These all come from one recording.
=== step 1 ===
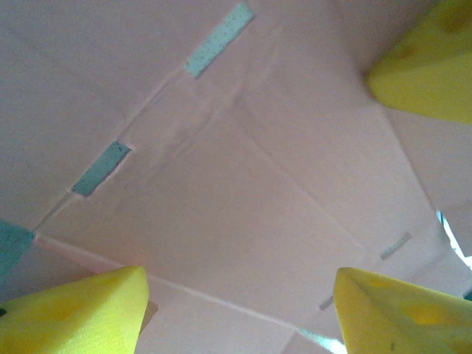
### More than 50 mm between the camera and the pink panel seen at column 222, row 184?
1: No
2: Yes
2: Yes

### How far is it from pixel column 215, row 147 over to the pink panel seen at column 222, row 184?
13 mm.

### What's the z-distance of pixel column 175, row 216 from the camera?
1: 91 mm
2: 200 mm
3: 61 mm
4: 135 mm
1: 91 mm

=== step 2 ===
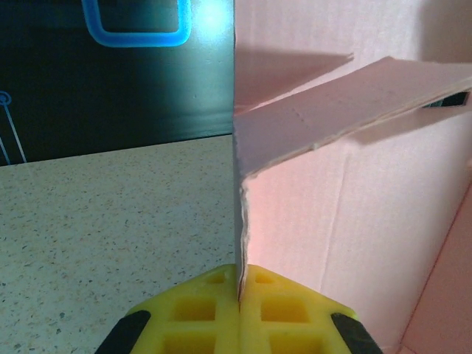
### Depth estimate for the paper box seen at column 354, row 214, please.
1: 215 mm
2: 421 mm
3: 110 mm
3: 110 mm

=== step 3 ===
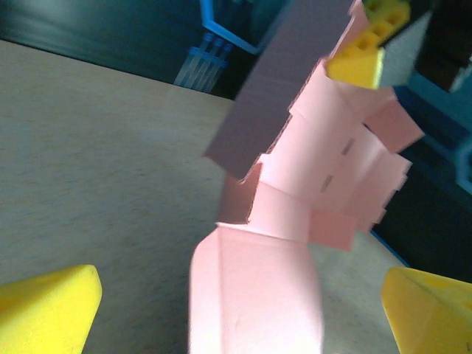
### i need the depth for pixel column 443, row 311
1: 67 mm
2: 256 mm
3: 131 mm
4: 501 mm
1: 67 mm

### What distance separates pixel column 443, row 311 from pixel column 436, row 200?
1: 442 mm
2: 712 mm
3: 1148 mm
2: 712 mm

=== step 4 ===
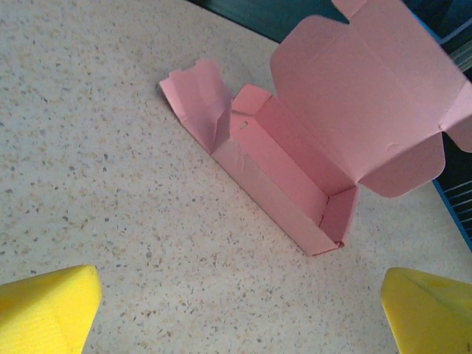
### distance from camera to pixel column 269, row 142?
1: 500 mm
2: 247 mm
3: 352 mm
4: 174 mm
3: 352 mm

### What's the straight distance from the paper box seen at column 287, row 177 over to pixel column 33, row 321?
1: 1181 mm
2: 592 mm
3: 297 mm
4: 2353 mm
3: 297 mm

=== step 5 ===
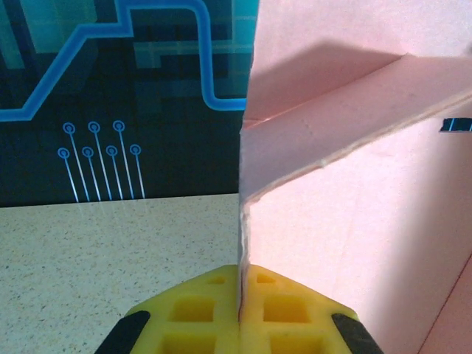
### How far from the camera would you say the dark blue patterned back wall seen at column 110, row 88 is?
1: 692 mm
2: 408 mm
2: 408 mm

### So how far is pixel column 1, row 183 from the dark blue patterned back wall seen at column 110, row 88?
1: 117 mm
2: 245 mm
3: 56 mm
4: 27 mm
2: 245 mm

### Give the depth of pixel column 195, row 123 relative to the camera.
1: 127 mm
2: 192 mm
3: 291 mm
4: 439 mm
4: 439 mm

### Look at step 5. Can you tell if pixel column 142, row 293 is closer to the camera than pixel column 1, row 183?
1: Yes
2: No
1: Yes

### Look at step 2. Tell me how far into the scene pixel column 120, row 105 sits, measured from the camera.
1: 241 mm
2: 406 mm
2: 406 mm

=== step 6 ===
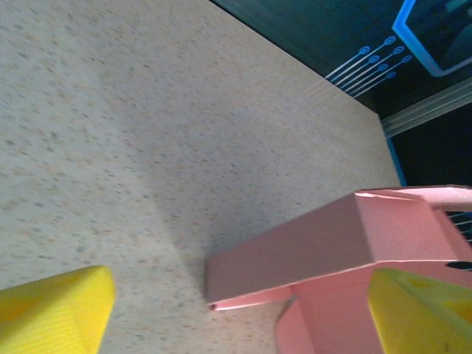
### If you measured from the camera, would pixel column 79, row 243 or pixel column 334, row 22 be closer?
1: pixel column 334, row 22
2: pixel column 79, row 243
2: pixel column 79, row 243

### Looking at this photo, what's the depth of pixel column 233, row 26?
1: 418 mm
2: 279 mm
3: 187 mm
1: 418 mm

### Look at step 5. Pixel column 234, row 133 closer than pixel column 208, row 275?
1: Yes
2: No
2: No

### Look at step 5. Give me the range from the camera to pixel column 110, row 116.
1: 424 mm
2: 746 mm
1: 424 mm

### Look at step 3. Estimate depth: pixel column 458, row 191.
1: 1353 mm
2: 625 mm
2: 625 mm

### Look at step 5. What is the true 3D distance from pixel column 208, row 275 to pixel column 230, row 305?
17 mm.

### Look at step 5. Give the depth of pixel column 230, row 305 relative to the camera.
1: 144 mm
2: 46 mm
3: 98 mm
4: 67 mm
4: 67 mm

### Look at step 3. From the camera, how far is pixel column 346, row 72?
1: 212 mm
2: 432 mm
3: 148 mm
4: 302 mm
1: 212 mm

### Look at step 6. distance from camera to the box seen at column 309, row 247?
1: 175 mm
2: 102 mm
1: 175 mm

